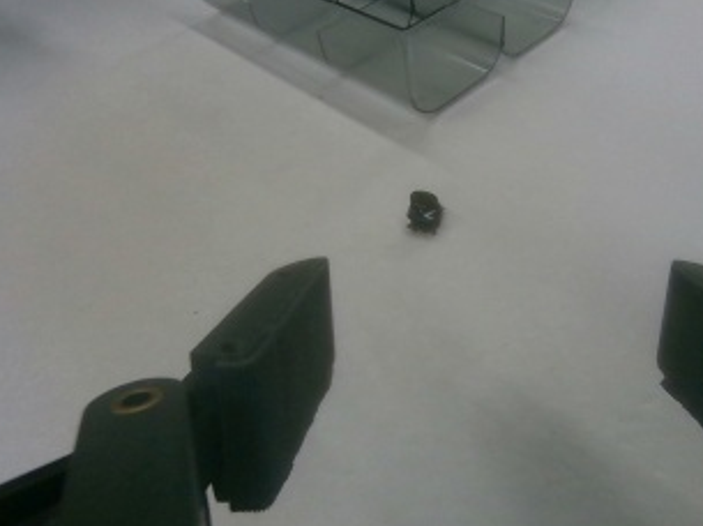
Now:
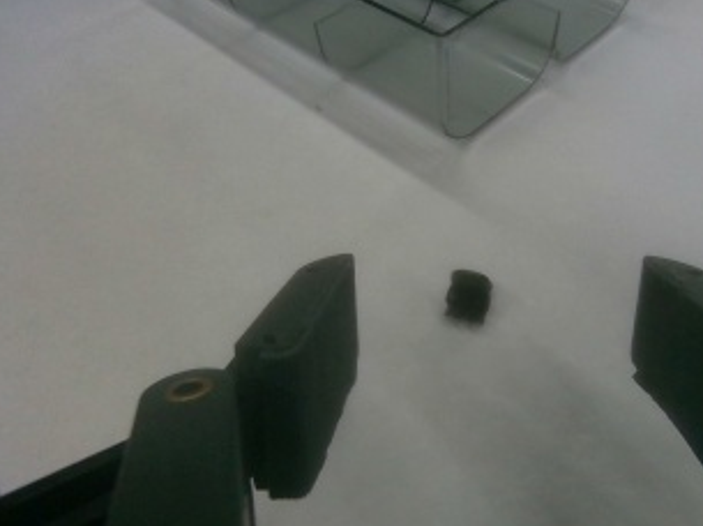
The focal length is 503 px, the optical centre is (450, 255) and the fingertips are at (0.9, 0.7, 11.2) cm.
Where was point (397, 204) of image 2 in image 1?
[378, 162]
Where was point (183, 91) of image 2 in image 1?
[217, 89]
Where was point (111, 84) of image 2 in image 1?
[162, 86]
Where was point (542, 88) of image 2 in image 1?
[497, 77]
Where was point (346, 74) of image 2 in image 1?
[343, 72]
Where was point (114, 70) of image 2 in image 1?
[164, 76]
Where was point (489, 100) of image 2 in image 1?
[449, 84]
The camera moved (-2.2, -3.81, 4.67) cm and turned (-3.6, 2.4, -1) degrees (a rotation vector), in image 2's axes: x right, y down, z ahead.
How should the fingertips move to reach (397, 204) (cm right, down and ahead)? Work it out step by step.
In image 1: (378, 162)
Lens distortion: small
Corrected for the turn = (378, 162) rotated by (3.6, -2.4, 1) degrees = (357, 127)
Disparity in y = 127 - 204 = -77 px
Pixels from centre = 127 - 255 = -128 px
Depth = (focal length × move down - pixels from centre × move ahead) / disparity = (503 × (-3.81) - (-128) × 4.67) / (-77) = (-1916.43 - (-597.76)) / (-77) = -1318.67 / (-77) = 17.1 cm
Right of the camera = (x - centre x) × depth / focal length = (397 - 450) × 17.1 / 503 = -1.8 cm
Down from the camera = (y - centre y) × depth / focal length = (204 - 255) × 17.1 / 503 = -1.7 cm
Offset = (right, down, depth) - fingertips = (-1.8, -1.7, 17.1) - (0.9, 0.7, 11.2) = (-2.7, -2.4, 5.9) cm
Between the fingers? no
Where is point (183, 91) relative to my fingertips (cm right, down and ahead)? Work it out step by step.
In image 1: (217, 89)
Lens distortion: small
Corrected for the turn = (217, 89) rotated by (3.6, -2.4, 1) degrees = (188, 45)
Disparity in y = 45 - 91 = -46 px
Pixels from centre = 45 - 255 = -210 px
Depth = (focal length × move down - pixels from centre × move ahead) / disparity = (503 × (-3.81) - (-210) × 4.67) / (-46) = (-1916.43 - (-980.7)) / (-46) = -935.73 / (-46) = 20.3 cm
Right of the camera ≈ -10.9 cm
Down from the camera ≈ -6.7 cm
Offset = (right, down, depth) - fingertips = (-10.9, -6.7, 20.3) - (0.9, 0.7, 11.2) = (-11.8, -7.4, 9.1) cm
Between the fingers? no
